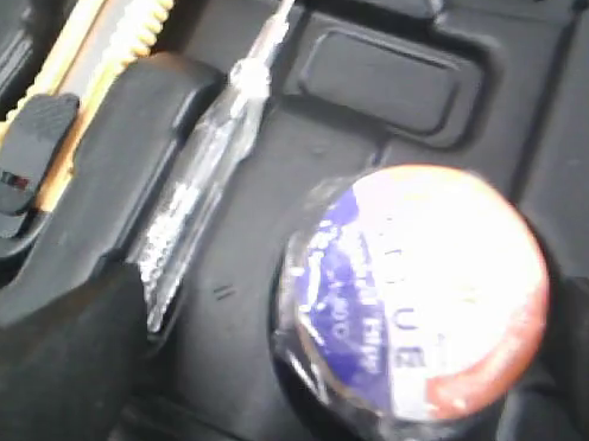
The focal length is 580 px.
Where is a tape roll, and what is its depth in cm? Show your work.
Pixel: (415, 286)
Endpoints: (311, 391), (504, 199)
Apparent span = sqrt((504 - 311)^2 + (391 - 199)^2) = 272 px
True span ≈ 5.2 cm
Depth = focal length * true span / apparent span = 580 * 5.2 / 272 = 11.1 cm
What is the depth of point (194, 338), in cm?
12.8
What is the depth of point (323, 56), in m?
0.157
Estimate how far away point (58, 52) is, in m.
0.161
